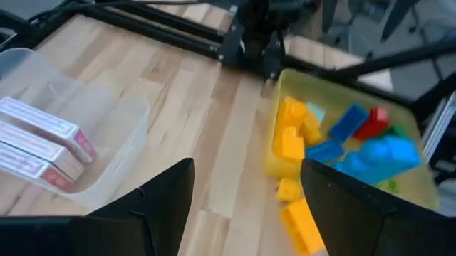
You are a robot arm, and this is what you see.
how far till the fingertips are even with the yellow tray at (309,89)
Options: 21.9 cm | 83.7 cm | 34.2 cm | 53.6 cm
Answer: 34.2 cm
how far till the fingertips are even with the smaller yellow block at (288,191)
Options: 18.4 cm | 9.6 cm
Answer: 18.4 cm
The gripper should point straight at the smaller yellow block at (288,191). How far must it move in each in-plane direction?
Options: left: 7.4 cm; up: 14.0 cm | left: 7.4 cm; down: 14.0 cm | right: 7.4 cm; up: 14.0 cm | right: 7.4 cm; down: 14.0 cm
Answer: right: 7.4 cm; down: 14.0 cm
Lateral offset, tool tip to the yellow tray at (309,89)?
Options: left: 14.1 cm | right: 14.1 cm
Answer: right: 14.1 cm
